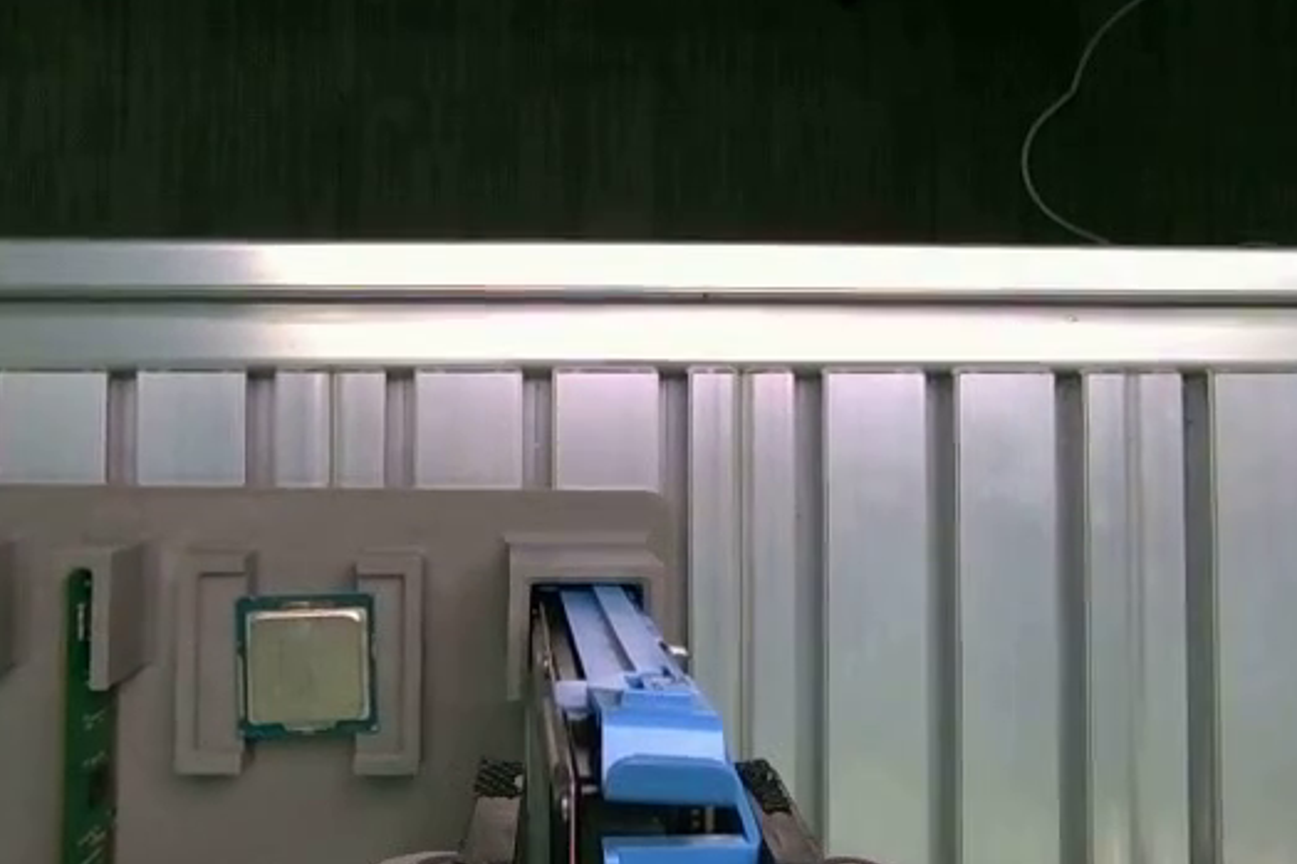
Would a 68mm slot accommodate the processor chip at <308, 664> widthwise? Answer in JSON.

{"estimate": true}

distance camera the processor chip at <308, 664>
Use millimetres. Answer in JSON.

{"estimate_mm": 257}

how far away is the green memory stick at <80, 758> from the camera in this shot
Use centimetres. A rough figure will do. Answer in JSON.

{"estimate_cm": 25}

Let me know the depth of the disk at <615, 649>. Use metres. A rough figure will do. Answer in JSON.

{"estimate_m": 0.18}

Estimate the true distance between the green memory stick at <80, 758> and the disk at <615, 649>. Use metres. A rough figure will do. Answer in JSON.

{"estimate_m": 0.16}

